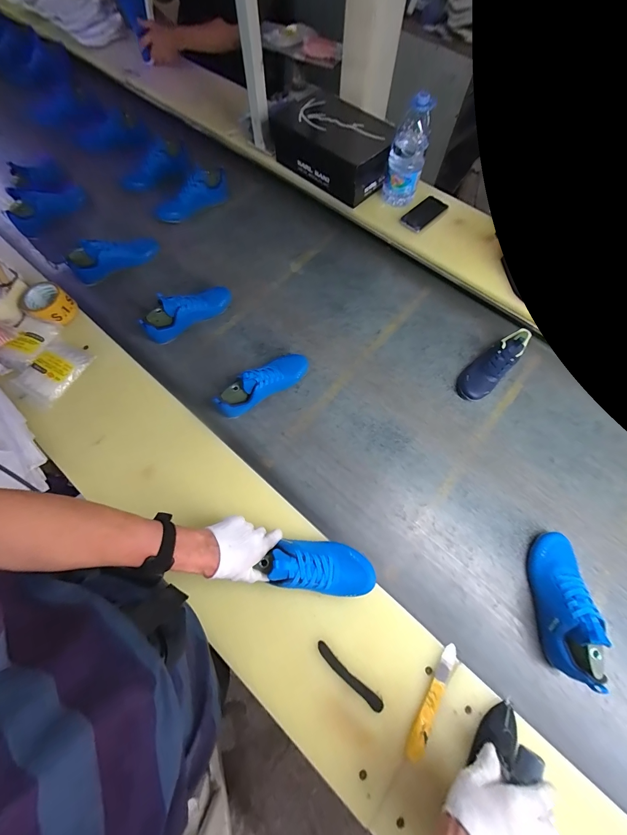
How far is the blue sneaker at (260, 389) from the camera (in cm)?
75.0
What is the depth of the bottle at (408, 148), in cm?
89.7
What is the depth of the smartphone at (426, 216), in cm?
98.0
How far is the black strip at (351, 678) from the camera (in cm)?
53.2
